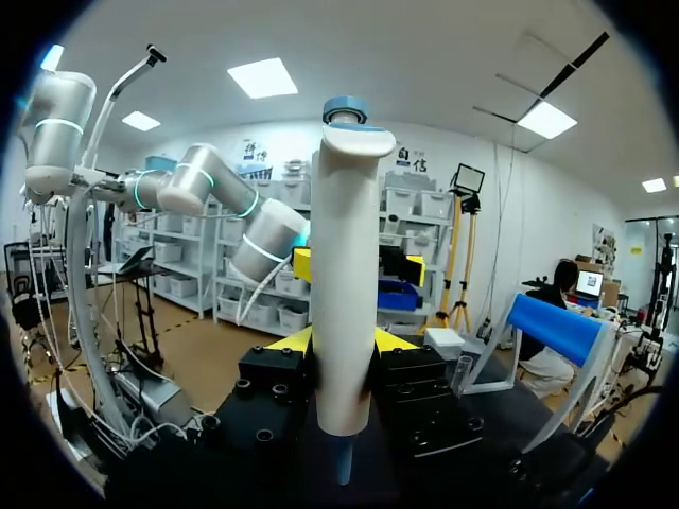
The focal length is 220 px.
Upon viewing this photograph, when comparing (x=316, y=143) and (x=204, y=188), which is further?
(x=316, y=143)

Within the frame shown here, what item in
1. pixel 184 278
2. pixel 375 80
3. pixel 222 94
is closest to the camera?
pixel 375 80

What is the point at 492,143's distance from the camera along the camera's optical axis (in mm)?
2252

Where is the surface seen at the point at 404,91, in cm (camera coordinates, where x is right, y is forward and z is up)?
(60.3, 177.6, 155.8)

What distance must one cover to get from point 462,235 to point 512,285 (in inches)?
40.73

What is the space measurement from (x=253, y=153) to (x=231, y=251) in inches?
52.79

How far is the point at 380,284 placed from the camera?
94.04 inches

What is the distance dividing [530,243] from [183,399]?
3.69 meters

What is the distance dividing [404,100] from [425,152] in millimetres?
700

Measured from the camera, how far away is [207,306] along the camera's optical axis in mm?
2298

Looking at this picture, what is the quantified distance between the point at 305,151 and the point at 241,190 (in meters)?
2.23

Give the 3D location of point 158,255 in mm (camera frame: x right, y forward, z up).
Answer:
(-2569, 2312, -96)

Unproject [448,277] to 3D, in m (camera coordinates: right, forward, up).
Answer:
(0.895, 1.773, -0.251)

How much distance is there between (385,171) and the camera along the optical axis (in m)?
2.44

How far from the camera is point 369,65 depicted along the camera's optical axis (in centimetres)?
145.8

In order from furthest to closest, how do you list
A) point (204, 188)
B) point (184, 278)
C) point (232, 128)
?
1. point (232, 128)
2. point (184, 278)
3. point (204, 188)

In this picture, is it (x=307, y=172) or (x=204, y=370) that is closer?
(x=204, y=370)

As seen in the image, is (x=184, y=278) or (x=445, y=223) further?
(x=184, y=278)

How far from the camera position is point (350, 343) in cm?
7.6

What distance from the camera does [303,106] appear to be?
7.450ft

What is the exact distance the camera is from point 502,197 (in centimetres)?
226.3

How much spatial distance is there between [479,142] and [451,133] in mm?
403

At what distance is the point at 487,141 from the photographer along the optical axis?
226.2cm
